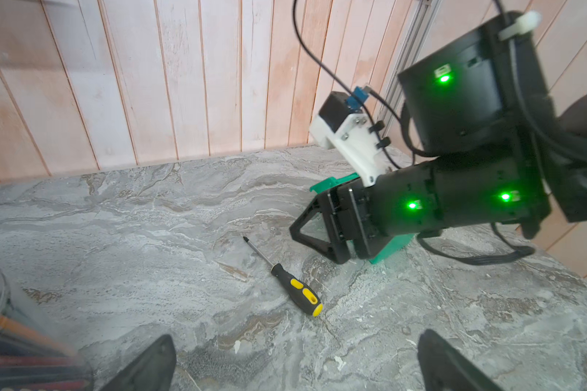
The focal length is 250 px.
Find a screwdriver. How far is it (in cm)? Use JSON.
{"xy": [304, 297], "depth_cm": 30.4}
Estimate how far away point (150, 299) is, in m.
0.290
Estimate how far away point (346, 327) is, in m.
0.309
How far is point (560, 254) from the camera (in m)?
0.512
